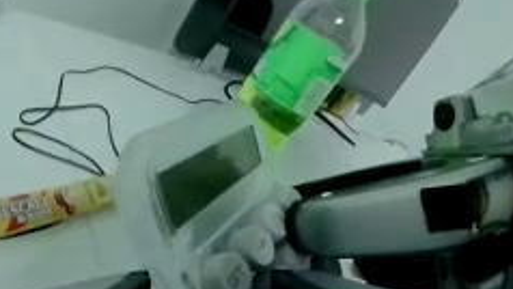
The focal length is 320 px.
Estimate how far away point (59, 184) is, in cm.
22.4
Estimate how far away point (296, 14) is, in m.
0.233
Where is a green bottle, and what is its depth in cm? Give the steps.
Pixel: (317, 42)
Opposite edges: (283, 24), (346, 69)
Apparent size = √((346 − 283)² + (69 − 24)²) = 77 px
Physical size ≈ 5.7 cm
Distance from the camera = focal length × physical size / apparent size = 320 × 5.7 / 77 = 23.7 cm
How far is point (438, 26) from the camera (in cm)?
72.6
